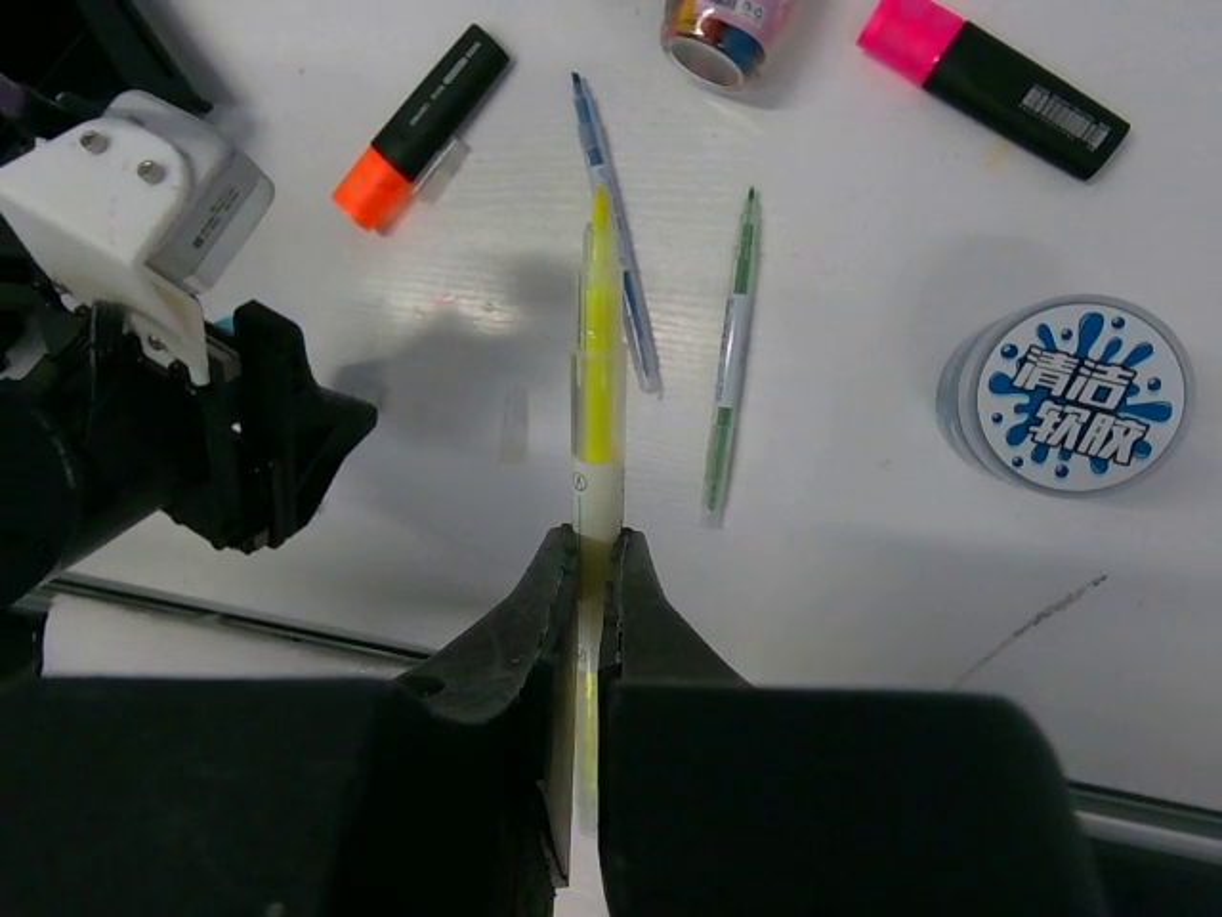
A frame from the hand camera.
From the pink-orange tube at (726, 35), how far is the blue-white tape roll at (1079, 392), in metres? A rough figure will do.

About 0.18 m.

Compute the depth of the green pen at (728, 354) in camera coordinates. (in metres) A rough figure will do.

About 0.32 m.

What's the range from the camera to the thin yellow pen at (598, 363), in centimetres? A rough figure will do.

About 13 cm.

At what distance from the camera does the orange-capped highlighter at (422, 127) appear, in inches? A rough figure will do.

About 13 in.

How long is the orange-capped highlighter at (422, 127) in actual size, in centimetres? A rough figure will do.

About 10 cm.

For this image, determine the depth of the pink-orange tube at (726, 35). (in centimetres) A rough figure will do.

About 28 cm.

